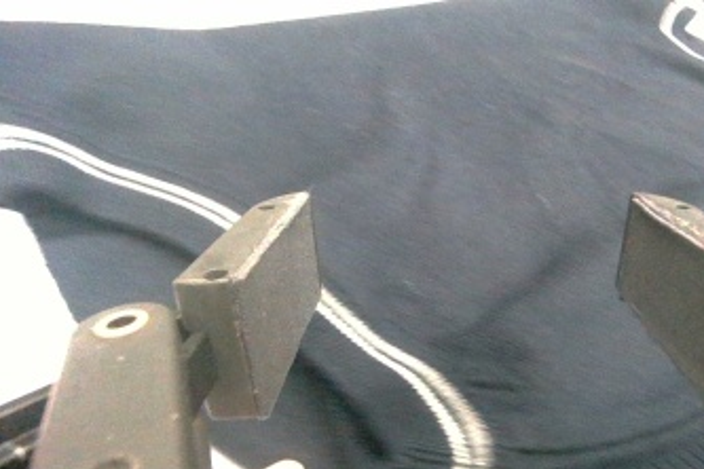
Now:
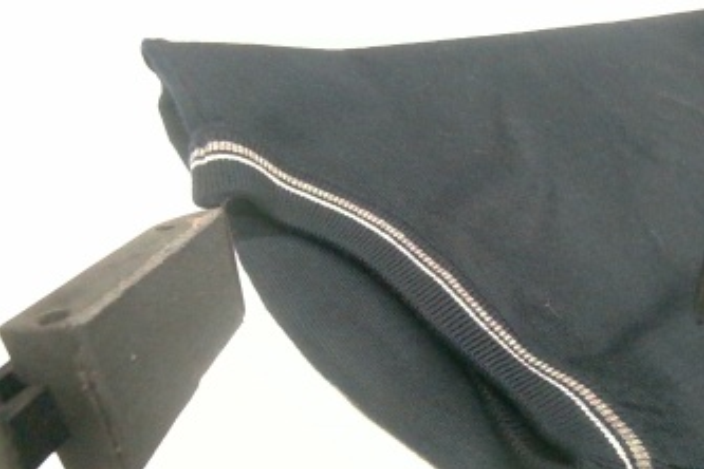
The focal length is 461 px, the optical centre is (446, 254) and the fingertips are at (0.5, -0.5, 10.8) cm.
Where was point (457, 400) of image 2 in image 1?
[293, 399]
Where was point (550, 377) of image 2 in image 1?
[397, 362]
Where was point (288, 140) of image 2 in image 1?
[109, 124]
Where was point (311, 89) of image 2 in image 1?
[148, 69]
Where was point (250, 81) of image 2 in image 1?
[60, 61]
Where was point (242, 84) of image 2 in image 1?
[47, 64]
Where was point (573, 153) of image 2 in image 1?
[461, 122]
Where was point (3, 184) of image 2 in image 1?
out of view
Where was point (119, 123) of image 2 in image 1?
out of view
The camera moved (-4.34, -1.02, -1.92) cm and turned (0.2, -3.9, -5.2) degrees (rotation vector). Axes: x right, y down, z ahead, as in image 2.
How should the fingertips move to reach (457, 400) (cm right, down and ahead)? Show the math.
Match in image 1: (293, 399)
Lens distortion: small
With the camera's turn undone = (293, 399) rotated by (-0.2, 3.9, 5.2) degrees = (315, 385)
Shift in x = 315 - 457 = -142 px
Pixels from centre = 315 - 446 = -131 px
Depth = (focal length * move right - pixels from centre * move ahead) / shift = (461 * (-4.34) - (-131) * (-1.92)) / (-142) = (-2000.74 - 251.52) / (-142) = -2252.26 / (-142) = 15.9 cm
Right of the camera = (x - centre x) * depth / focal length = (457 - 446) * 15.9 / 461 = 0.4 cm
Down from the camera = (y - centre y) * depth / focal length = (400 - 254) * 15.9 / 461 = 5.0 cm
Offset = (right, down, depth) - fingertips = (0.4, 5.0, 15.9) - (0.5, -0.5, 10.8) = (-0.1, 5.5, 5.1) cm
If I closed now, would that point be between the fingertips? no
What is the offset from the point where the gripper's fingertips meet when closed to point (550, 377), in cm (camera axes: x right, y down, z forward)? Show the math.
Match in image 1: (397, 362)
Lens distortion: small
With the camera's turn undone = (397, 362) rotated by (-0.2, 3.9, 5.2) degrees = (419, 360)
Shift in x = 419 - 550 = -131 px
Pixels from centre = 419 - 446 = -27 px
Depth = (focal length * move right - pixels from centre * move ahead) / shift = (461 * (-4.34) - (-27) * (-1.92)) / (-131) = (-2000.74 - 51.84) / (-131) = -2052.58 / (-131) = 15.7 cm
Right of the camera = (x - centre x) * depth / focal length = (550 - 446) * 15.7 / 461 = 3.5 cm
Down from the camera = (y - centre y) * depth / focal length = (377 - 254) * 15.7 / 461 = 4.2 cm
Offset = (right, down, depth) - fingertips = (3.5, 4.2, 15.7) - (0.5, -0.5, 10.8) = (3.0, 4.7, 4.9) cm
If I closed now, would that point be between the fingertips? no
